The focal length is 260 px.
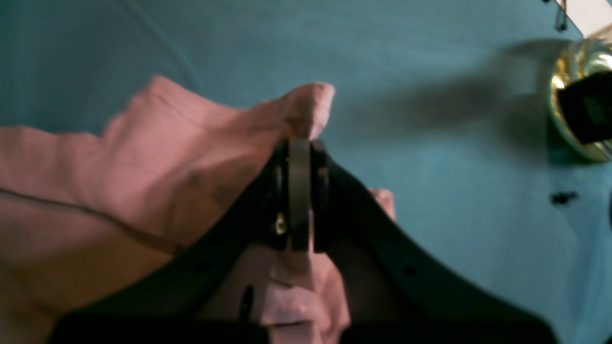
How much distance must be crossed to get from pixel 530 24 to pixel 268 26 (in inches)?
7.77

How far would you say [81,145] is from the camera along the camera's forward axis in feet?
0.55

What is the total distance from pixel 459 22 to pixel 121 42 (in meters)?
0.24

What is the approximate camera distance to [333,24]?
0.620 ft

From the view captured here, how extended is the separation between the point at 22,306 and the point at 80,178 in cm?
9.1

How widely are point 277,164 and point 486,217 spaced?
0.546 feet

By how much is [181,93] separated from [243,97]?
0.04 metres

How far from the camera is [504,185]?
18.6 cm

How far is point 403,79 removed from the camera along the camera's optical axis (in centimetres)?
18.8

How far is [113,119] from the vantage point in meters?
0.18

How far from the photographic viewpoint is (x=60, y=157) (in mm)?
166

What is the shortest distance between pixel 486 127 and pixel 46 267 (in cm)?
30.9

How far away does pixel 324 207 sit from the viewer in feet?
0.30

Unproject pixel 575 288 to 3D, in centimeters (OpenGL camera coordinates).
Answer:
(19.1, -8.3, -18.3)

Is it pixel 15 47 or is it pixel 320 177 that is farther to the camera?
pixel 15 47

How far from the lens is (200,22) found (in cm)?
18.5

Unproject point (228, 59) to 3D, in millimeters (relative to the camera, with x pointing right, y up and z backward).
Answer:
(-55, 79, -184)

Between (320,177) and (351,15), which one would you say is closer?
(320,177)

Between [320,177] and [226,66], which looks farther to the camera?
[226,66]

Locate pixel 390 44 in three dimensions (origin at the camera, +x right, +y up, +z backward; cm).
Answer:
(6.1, 9.3, -19.0)

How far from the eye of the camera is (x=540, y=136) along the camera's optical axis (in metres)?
0.19
